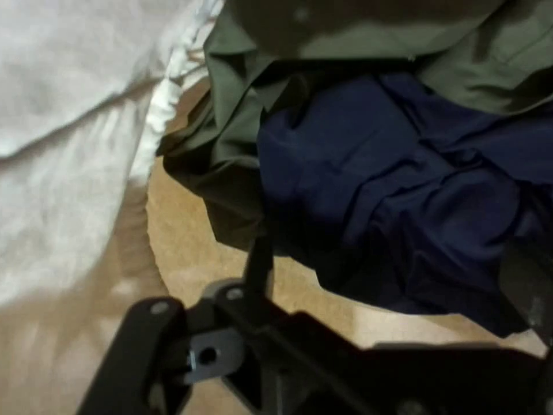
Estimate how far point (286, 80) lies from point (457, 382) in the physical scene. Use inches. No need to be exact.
8

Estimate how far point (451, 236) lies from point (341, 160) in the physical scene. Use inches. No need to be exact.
4

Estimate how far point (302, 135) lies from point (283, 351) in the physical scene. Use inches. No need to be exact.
8

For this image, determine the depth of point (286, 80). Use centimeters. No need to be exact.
26

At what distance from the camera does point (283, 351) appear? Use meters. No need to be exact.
0.09

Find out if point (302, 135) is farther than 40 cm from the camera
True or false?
False.

